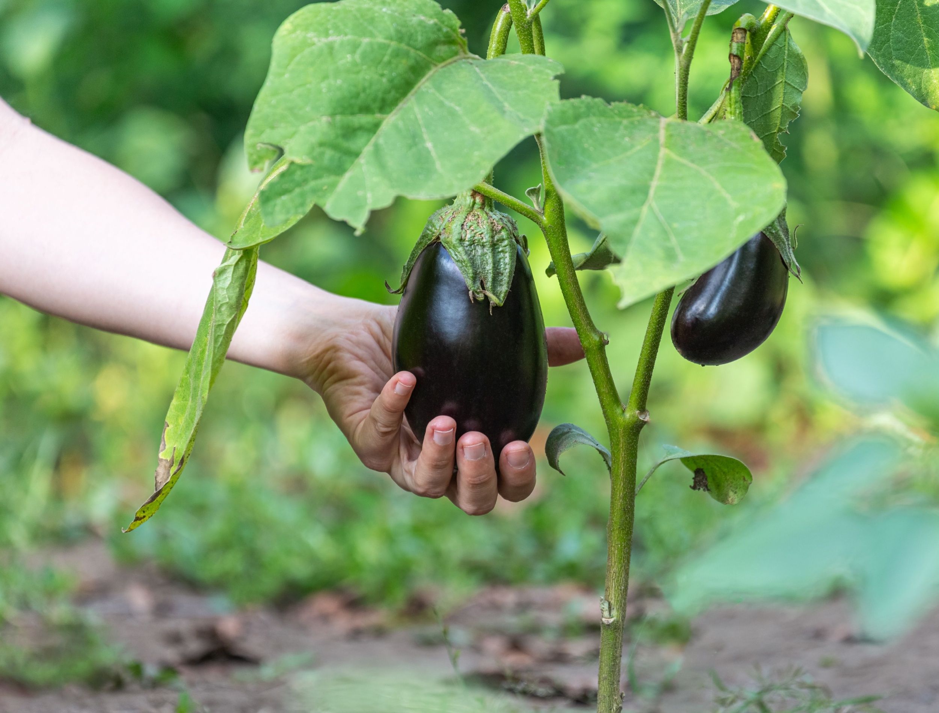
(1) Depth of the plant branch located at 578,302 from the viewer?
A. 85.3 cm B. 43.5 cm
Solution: A
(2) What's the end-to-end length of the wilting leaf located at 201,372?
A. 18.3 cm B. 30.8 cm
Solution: A
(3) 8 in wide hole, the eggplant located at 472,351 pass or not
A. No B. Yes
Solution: B
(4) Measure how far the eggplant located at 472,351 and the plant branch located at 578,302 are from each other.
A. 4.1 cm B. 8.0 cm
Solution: B
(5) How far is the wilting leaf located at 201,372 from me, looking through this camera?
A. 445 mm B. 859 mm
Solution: B
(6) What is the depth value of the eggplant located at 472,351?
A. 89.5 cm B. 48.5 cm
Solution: A
